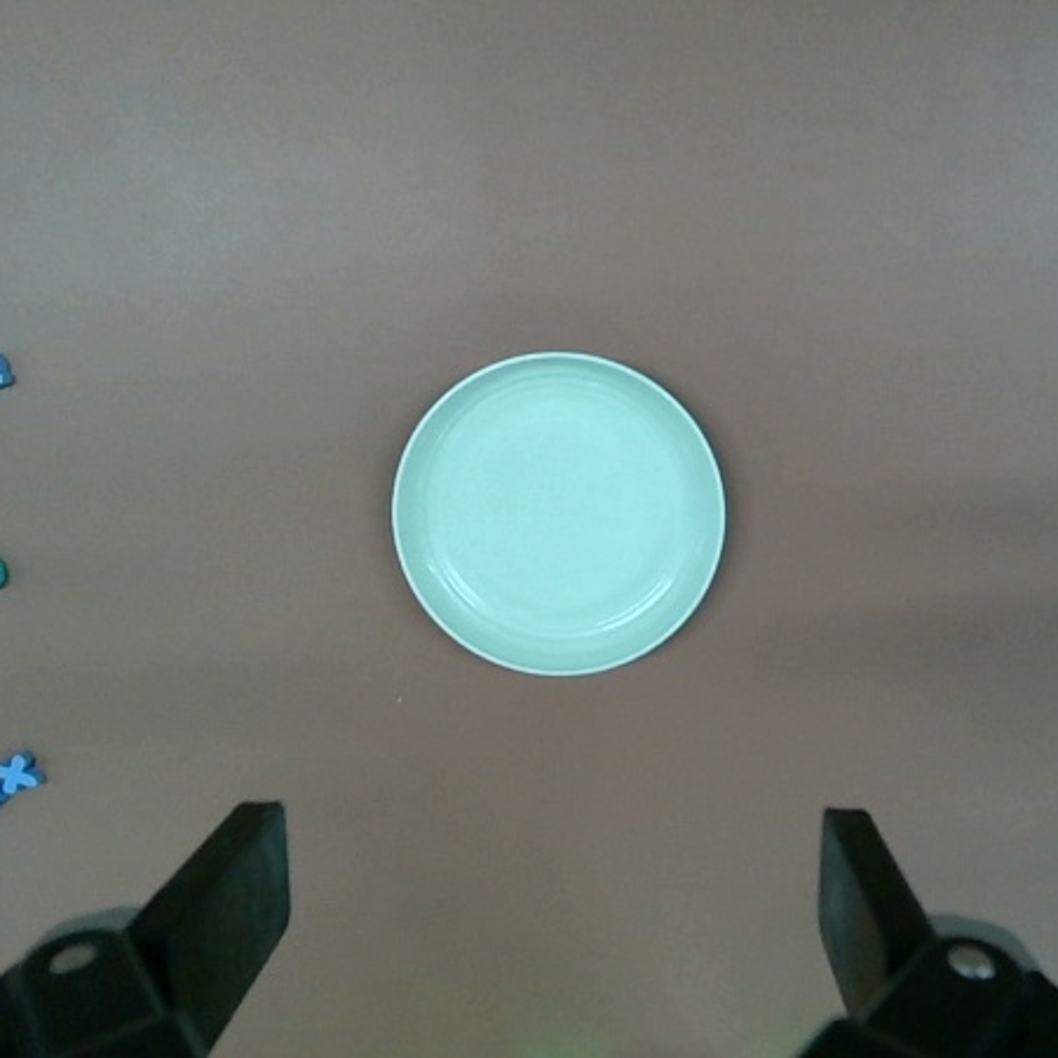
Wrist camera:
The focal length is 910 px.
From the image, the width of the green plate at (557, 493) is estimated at 199 millimetres.
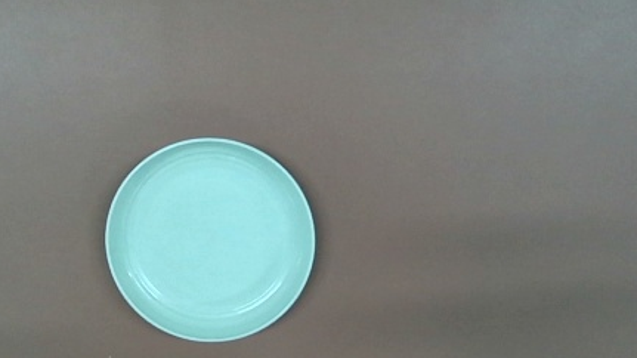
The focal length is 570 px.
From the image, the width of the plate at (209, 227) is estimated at 199 millimetres.
